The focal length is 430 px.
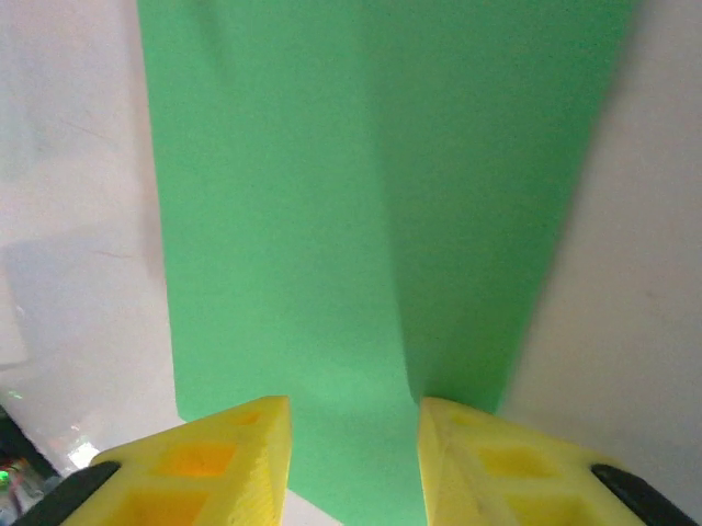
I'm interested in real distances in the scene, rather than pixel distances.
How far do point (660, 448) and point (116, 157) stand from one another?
0.518ft

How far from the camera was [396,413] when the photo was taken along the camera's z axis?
0.342 ft

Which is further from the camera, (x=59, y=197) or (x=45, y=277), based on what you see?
(x=45, y=277)

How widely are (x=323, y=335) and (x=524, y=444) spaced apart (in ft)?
0.18

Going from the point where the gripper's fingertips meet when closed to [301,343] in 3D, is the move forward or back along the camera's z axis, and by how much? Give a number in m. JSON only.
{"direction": "forward", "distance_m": 0.022}

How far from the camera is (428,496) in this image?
8.3 cm

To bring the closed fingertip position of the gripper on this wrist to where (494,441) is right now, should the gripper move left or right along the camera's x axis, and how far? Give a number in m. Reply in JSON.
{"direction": "right", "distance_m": 0.023}

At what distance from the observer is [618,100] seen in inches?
2.38

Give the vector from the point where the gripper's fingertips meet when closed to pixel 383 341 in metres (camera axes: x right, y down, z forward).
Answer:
(0.007, -0.016, 0.005)

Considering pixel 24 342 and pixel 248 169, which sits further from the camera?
pixel 24 342

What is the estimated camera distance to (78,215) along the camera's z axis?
167mm

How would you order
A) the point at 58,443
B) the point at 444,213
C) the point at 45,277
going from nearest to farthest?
the point at 444,213, the point at 45,277, the point at 58,443

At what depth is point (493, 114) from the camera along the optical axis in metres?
0.07

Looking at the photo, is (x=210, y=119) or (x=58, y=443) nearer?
(x=210, y=119)

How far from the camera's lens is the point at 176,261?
0.14m

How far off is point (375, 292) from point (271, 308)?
0.116 ft

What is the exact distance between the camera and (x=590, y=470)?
0.06 metres

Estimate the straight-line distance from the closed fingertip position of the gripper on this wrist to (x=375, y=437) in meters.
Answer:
0.02

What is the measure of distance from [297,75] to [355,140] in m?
0.02

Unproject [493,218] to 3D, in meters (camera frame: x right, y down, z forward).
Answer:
(0.025, -0.008, 0.075)

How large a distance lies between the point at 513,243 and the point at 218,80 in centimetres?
7.5

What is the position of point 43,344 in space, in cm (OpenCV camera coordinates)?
(-17.8, 4.8, 24.9)

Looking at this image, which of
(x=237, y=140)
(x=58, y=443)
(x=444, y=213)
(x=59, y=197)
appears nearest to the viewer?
(x=444, y=213)

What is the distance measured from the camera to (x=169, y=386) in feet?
0.57

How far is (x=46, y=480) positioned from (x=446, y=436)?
1.377 ft

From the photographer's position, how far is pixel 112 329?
186mm

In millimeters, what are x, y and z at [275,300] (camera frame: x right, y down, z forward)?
(-20, 10, 116)
